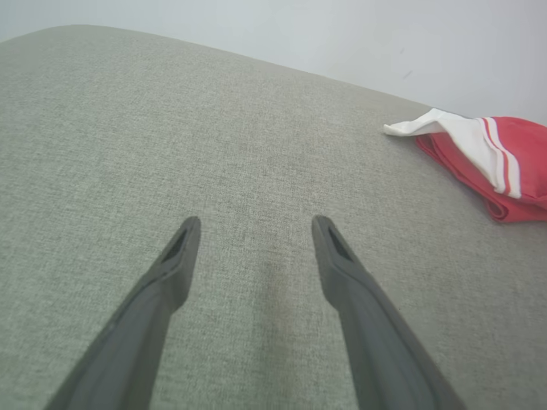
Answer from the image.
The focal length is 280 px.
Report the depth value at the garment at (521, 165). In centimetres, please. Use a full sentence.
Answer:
From the lens, the garment at (521, 165) is about 23.1 centimetres away.
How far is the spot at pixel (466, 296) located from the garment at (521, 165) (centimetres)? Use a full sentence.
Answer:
From the spot at pixel (466, 296) to the garment at (521, 165) it is 13.5 centimetres.
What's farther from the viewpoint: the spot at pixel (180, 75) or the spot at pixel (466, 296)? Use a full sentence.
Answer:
Of the spot at pixel (180, 75) and the spot at pixel (466, 296), the camera is farther from the spot at pixel (180, 75).
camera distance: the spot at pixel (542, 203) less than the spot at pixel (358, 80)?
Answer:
yes
